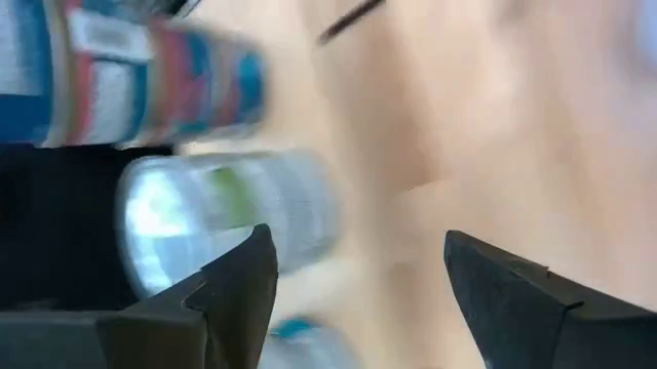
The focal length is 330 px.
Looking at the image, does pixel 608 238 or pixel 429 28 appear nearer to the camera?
pixel 608 238

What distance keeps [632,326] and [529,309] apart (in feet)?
0.067

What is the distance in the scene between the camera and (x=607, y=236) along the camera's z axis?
0.245 meters

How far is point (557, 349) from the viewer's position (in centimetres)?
6.0

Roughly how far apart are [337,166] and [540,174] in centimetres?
22.0

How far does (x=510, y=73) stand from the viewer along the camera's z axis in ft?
0.901

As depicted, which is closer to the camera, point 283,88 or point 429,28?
point 429,28

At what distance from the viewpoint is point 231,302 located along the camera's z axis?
0.068 metres

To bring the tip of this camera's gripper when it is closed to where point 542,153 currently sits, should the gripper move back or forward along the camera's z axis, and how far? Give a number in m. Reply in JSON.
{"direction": "forward", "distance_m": 0.157}

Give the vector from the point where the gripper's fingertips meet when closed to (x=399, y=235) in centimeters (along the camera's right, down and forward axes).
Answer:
(6.3, 3.6, 25.7)

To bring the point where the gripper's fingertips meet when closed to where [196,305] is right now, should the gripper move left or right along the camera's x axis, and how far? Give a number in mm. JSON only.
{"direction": "left", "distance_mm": 35}

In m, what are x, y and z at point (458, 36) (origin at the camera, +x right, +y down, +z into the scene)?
(0.113, -0.135, 0.299)

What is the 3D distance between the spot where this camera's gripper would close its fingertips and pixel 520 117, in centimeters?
23.2

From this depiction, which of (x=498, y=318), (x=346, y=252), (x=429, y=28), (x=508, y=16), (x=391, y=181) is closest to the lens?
(x=498, y=318)

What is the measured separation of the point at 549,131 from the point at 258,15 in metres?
0.408

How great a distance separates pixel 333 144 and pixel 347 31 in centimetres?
13.1

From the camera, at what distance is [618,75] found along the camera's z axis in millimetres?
231

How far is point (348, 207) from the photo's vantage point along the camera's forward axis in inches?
16.13

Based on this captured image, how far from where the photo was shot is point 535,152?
10.62 inches

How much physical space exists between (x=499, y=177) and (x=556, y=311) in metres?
0.255

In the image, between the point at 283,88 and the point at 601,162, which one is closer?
the point at 601,162

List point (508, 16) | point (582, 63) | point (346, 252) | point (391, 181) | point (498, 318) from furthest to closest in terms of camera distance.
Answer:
1. point (346, 252)
2. point (391, 181)
3. point (508, 16)
4. point (582, 63)
5. point (498, 318)

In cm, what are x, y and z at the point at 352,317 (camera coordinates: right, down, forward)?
(2.5, 17.0, 42.9)

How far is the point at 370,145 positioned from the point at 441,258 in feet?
0.473

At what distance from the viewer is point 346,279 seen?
0.428 meters

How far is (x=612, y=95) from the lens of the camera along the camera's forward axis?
0.768 ft

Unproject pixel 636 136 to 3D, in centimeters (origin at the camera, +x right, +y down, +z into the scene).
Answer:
(21.1, -3.4, 22.8)
